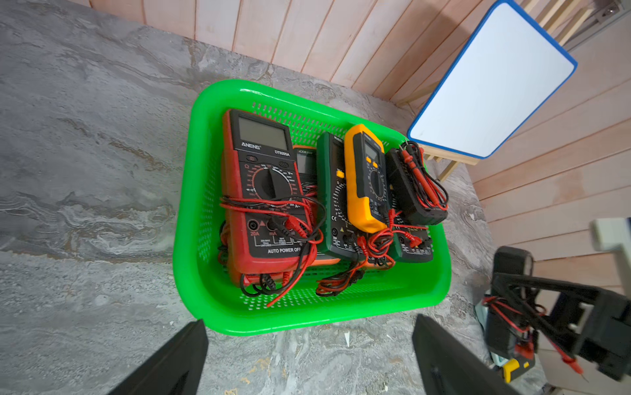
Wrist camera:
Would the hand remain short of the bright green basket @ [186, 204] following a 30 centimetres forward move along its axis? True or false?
False
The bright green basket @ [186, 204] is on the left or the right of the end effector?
Left, as far as I can tell.
